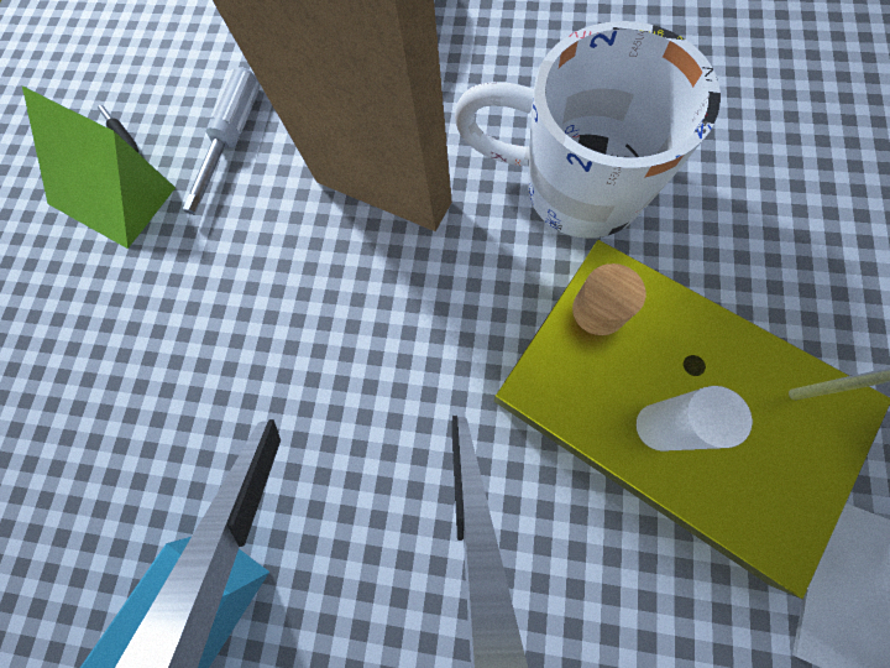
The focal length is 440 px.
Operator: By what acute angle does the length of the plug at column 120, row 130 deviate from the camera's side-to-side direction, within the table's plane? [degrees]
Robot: 50
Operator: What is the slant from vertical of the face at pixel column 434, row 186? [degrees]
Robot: 1
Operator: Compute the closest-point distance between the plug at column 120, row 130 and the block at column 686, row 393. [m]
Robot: 0.267
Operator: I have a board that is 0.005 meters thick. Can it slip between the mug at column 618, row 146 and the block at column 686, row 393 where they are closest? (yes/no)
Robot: Yes
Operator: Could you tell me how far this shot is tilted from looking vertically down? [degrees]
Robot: 17
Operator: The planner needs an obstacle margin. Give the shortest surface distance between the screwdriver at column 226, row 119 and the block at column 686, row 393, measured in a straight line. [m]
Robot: 0.200
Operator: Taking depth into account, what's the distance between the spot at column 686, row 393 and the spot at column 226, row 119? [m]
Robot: 0.281
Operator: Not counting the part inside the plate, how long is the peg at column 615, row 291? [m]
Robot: 0.024
